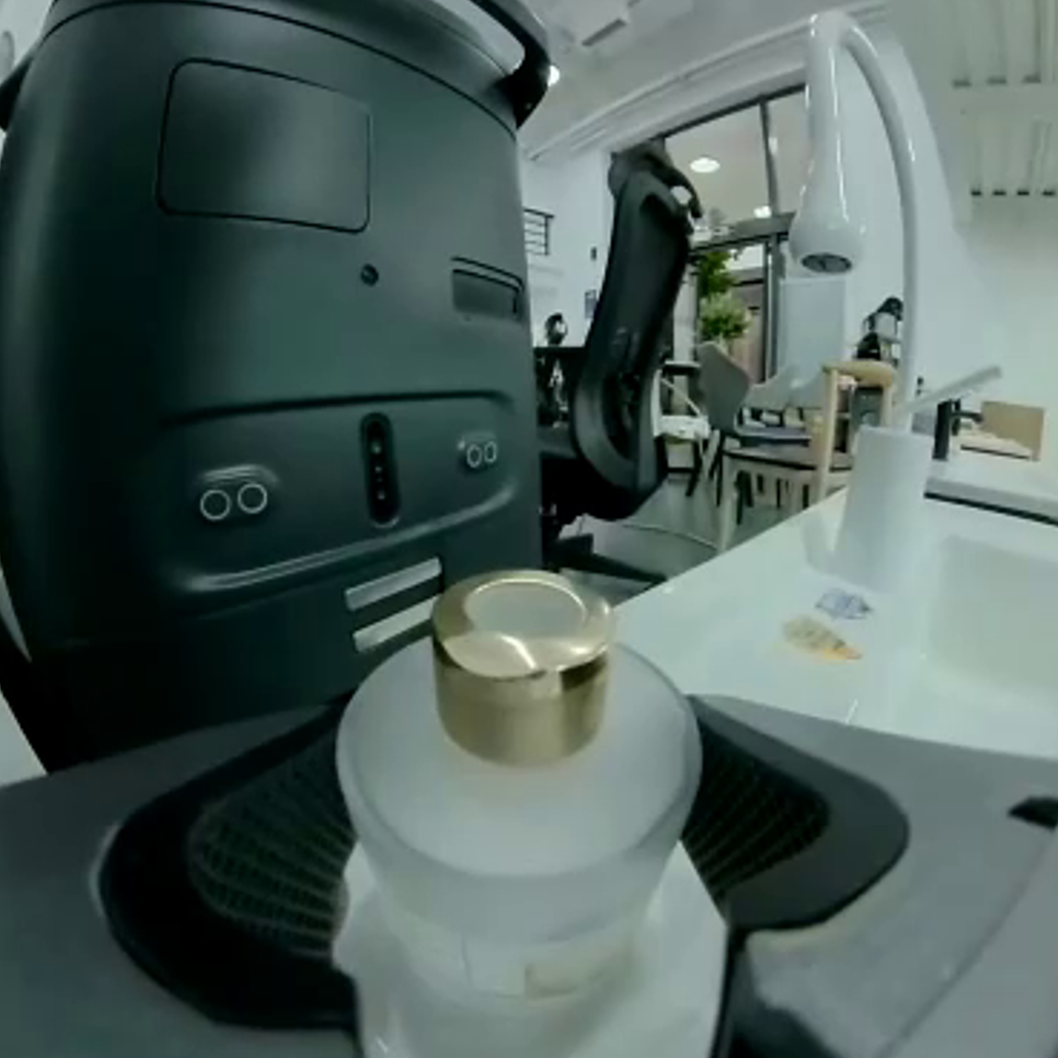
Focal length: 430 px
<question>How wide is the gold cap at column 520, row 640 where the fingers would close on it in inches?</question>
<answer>1.0</answer>
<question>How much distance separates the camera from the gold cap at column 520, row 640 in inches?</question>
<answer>2.4</answer>
